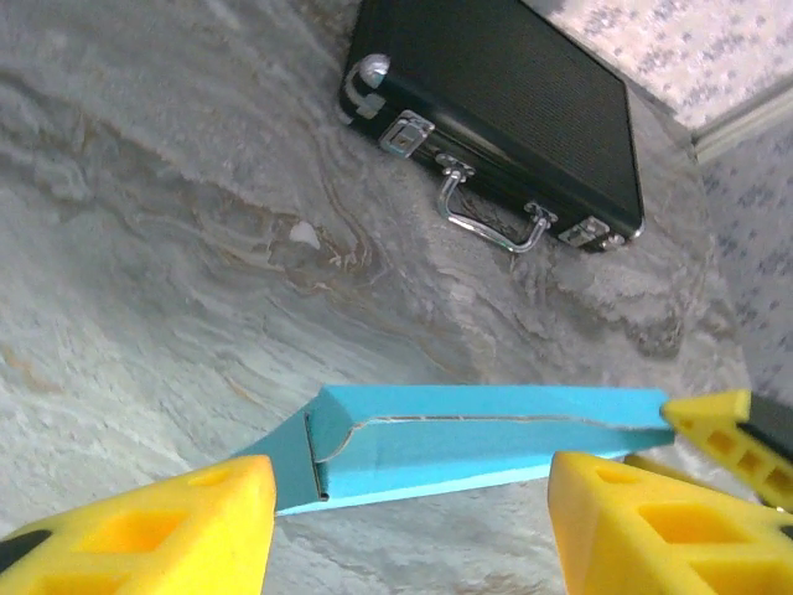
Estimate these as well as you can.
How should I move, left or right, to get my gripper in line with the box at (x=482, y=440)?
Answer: Pretty sure it's right.
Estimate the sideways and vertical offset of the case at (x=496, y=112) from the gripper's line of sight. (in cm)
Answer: Move 6.8 centimeters to the right and 4.0 centimeters up to align with the case at (x=496, y=112).
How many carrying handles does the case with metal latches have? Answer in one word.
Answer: One
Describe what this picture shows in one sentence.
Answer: Yellow gripper fingers are around a blue cardboard box on a grey marbled surface, with a black case with a silver handle lying behind it.
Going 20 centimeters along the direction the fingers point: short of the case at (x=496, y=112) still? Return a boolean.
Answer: True
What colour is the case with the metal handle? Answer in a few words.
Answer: Black with silver fittings
